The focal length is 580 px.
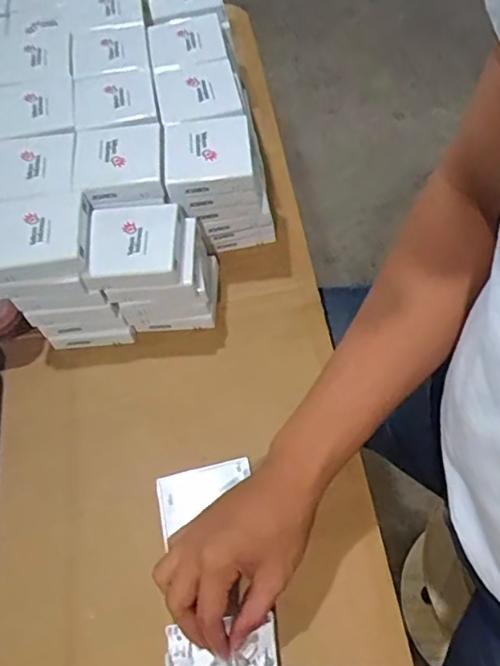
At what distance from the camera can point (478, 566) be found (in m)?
0.37

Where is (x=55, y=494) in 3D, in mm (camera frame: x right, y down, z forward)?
(-176, 150, 543)

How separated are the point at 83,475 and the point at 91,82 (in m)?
0.42

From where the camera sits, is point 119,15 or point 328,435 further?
point 119,15

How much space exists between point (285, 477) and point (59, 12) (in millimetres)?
640

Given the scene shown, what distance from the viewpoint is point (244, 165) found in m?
0.58

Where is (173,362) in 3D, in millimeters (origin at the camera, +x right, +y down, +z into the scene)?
(-77, 32, 612)

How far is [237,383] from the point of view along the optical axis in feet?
1.92

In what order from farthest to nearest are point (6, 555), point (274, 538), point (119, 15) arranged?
point (119, 15), point (6, 555), point (274, 538)

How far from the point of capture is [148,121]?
2.030 ft

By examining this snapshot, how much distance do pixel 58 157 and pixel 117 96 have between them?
0.325ft

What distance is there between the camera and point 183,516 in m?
0.53

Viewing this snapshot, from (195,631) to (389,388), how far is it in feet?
0.78

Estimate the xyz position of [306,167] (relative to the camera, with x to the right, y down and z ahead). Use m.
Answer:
(0.185, -0.515, 1.841)

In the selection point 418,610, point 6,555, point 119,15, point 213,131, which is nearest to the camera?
point 6,555

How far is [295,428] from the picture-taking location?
433mm

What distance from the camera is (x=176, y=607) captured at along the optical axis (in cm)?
42.7

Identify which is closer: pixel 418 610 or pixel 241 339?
pixel 241 339

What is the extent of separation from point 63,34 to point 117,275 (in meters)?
0.36

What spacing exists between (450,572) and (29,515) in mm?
603

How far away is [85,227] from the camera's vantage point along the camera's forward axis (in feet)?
1.86

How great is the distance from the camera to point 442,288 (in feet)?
1.34

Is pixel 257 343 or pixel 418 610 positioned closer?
pixel 257 343
